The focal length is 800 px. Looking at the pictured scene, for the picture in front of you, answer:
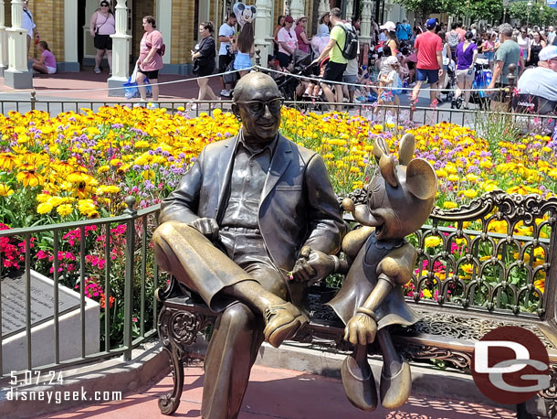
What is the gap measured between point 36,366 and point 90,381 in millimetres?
295

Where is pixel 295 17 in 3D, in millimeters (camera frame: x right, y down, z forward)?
(463, -5243, 21812)

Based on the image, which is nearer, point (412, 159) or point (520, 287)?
point (412, 159)

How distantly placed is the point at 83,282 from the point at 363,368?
1.56 metres

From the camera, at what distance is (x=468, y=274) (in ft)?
16.4

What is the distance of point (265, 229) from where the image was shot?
3.93 meters

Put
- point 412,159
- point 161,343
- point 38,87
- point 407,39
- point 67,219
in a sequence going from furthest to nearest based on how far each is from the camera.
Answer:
1. point 407,39
2. point 38,87
3. point 67,219
4. point 161,343
5. point 412,159

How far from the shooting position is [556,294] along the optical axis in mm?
4309

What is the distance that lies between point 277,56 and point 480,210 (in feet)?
48.1

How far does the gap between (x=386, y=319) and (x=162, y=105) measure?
12.3 m

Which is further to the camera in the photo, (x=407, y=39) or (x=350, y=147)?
(x=407, y=39)

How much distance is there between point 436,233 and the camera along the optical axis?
184 inches

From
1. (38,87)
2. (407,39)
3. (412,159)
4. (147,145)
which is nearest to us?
(412,159)

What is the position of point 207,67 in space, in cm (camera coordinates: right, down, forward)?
(-132, -265, 1483)

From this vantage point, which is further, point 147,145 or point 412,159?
point 147,145

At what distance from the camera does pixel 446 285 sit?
14.7ft

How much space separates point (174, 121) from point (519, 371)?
4267mm

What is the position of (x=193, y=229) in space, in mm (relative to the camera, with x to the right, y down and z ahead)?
(-403, 93, 3760)

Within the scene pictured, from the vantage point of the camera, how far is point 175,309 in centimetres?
398

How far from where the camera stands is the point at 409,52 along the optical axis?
22188 millimetres

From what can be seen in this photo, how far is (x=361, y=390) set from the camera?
3.54m

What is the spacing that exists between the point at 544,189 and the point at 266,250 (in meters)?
3.00

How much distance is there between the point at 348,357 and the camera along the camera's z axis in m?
3.61
